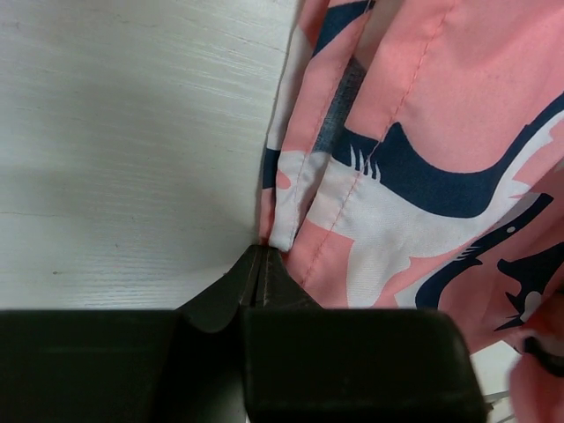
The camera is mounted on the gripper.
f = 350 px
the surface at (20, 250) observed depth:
11.6 centimeters
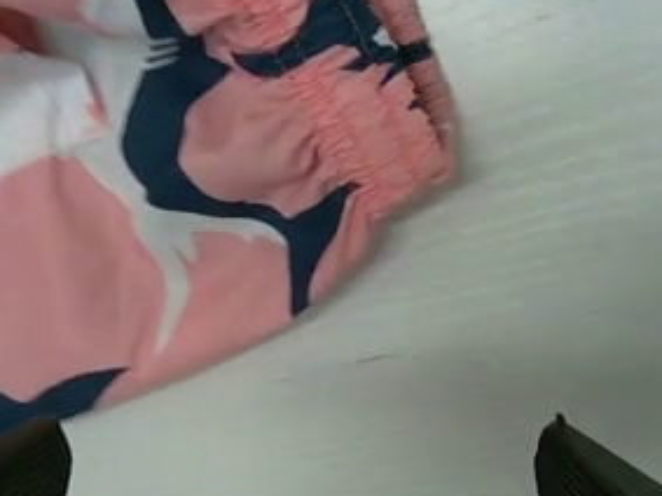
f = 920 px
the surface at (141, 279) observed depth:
26.2 centimeters
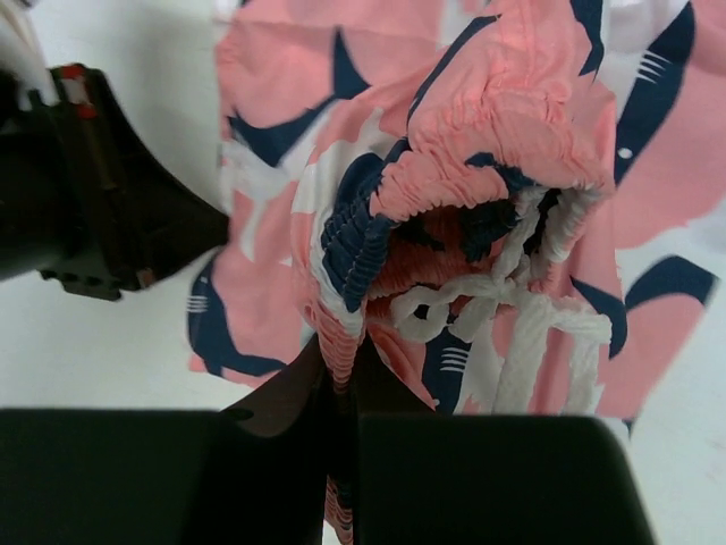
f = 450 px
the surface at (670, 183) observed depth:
21.4 centimeters
